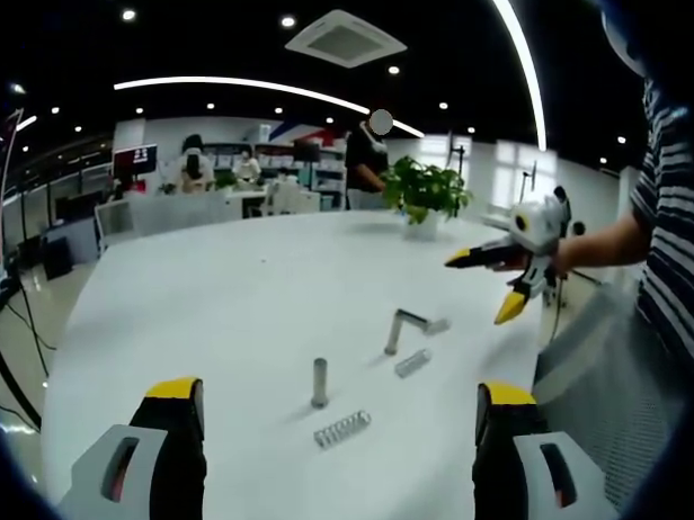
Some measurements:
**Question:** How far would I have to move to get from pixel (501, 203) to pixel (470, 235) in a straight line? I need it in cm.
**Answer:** Looks like 351.3cm.

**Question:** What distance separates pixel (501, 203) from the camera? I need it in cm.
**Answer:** About 370.1cm.

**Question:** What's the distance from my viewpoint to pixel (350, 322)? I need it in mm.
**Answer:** Around 348mm.

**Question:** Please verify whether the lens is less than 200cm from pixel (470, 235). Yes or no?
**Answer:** Yes.

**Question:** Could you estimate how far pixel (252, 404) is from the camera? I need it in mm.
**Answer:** 189mm, roughly.

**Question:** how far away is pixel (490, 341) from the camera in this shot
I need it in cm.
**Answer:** Estimated at 30.7cm.

